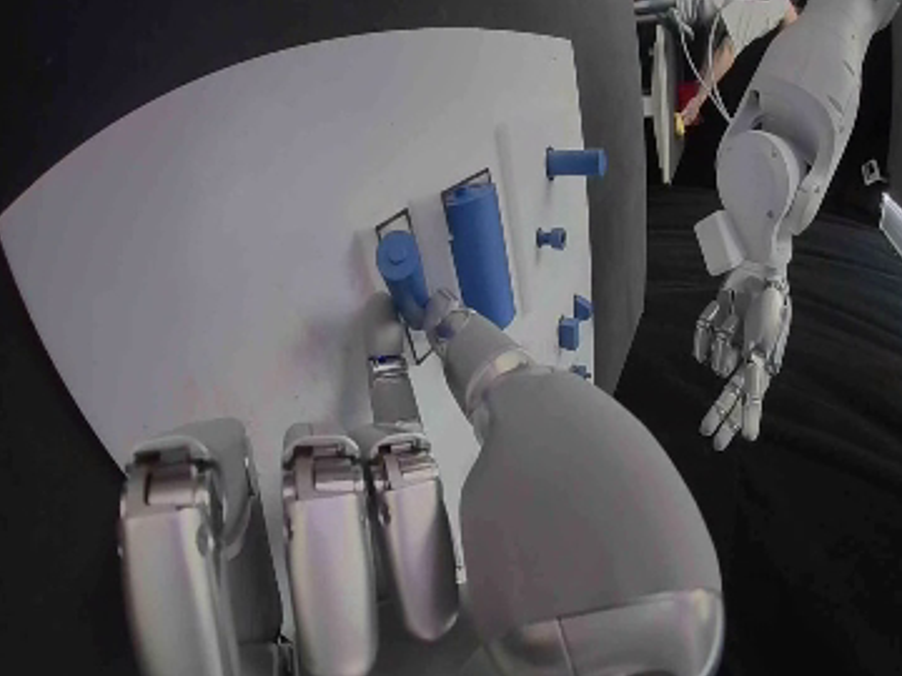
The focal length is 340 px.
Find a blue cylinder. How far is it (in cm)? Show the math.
Position in the image: (474, 226)
Edges: (455, 260), (505, 252)
Span in pixels = sqrt((505 - 455)^2 + (260 - 252)^2) = 51 px
Real span: about 2.4 cm
Distance from the camera = focal length * real span / span in pixels = 340 * 2.4 / 51 = 16.0 cm
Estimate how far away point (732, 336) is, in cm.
31.6
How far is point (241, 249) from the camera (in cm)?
9.6
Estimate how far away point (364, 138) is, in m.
0.123
